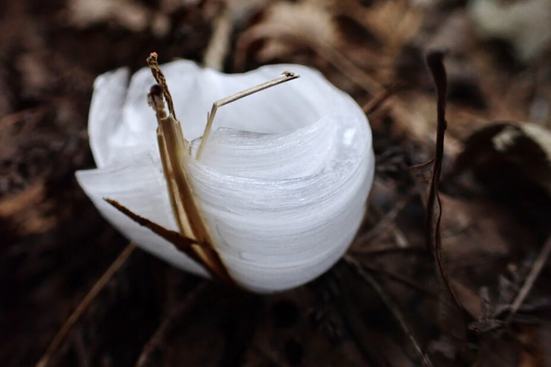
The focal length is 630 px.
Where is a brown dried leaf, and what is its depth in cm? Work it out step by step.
Location: (105, 9)
Opposite edges: (66, 3), (149, 14)
Size in the image = √((149 - 66)² + (14 - 3)²) = 84 px
True size ≈ 4.1 cm
Depth = focal length × true size / size in the image = 630 × 4.1 / 84 = 30.8 cm
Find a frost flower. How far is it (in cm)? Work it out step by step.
Location: (240, 172)
Opposite edges: (91, 141), (366, 199)
Size in the image = √((366 - 91)² + (199 - 141)²) = 281 px
True size ≈ 6.9 cm
Depth = focal length × true size / size in the image = 630 × 6.9 / 281 = 15.5 cm
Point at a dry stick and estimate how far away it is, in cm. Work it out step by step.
Location: (435, 174)
Opposite edges: (435, 50), (462, 323)
Size in the image = √((462 - 435)² + (323 - 50)²) = 274 px
True size ≈ 6.2 cm
Depth = focal length × true size / size in the image = 630 × 6.2 / 274 = 14.3 cm
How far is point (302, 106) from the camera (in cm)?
16.9
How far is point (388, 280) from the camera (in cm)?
18.2
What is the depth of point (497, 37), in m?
0.300
